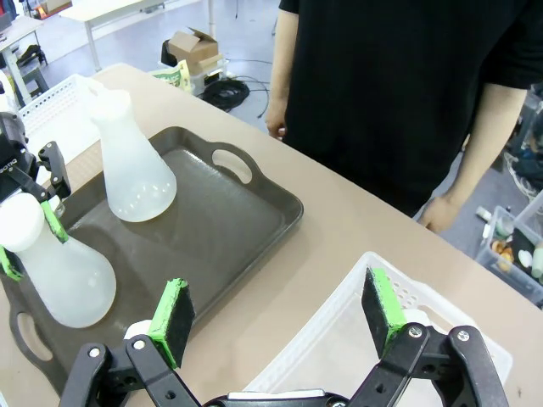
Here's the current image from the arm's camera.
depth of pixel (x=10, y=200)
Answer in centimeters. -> About 20.3 centimeters
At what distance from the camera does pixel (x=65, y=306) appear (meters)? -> About 0.268 meters
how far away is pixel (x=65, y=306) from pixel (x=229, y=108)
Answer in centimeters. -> About 188.5 centimeters
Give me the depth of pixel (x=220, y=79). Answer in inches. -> About 82.1 inches
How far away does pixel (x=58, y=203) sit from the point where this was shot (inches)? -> About 9.1 inches
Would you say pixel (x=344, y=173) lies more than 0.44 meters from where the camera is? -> Yes
